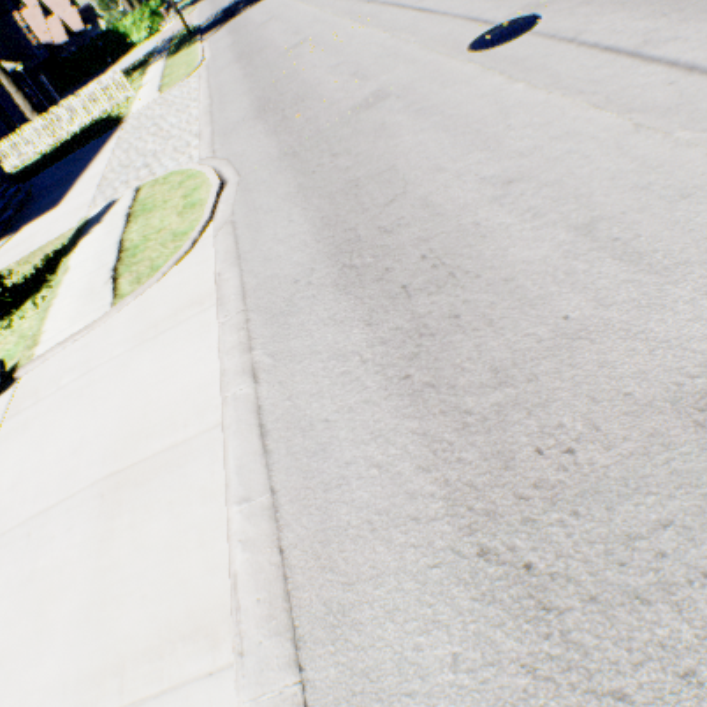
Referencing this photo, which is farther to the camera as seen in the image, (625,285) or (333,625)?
(625,285)

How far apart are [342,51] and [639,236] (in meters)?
10.7

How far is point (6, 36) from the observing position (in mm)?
39022

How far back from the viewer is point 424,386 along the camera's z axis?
4350 mm

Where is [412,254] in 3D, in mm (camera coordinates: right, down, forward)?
(556, -996, 5695)

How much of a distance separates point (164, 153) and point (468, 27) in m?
7.47

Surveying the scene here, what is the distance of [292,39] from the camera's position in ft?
55.3

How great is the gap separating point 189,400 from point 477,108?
5.35m

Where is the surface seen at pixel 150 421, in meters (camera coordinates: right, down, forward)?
(-2.04, 0.67, 5.43)

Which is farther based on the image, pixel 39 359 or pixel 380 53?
pixel 380 53

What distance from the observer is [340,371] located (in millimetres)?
4848

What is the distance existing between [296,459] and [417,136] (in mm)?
5244

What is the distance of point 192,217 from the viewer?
356 inches

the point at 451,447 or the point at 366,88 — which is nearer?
the point at 451,447

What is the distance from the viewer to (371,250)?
19.9 ft

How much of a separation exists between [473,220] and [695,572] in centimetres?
370

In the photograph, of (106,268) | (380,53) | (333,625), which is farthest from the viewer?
(380,53)

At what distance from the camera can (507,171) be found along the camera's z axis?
20.0 feet

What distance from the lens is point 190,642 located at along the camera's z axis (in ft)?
11.5

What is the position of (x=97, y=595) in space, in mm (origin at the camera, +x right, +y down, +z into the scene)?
(-1919, 1801, 4039)

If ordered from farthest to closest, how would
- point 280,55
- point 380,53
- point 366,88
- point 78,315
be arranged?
1. point 280,55
2. point 380,53
3. point 366,88
4. point 78,315

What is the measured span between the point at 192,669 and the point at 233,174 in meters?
8.57

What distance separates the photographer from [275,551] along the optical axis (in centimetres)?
379
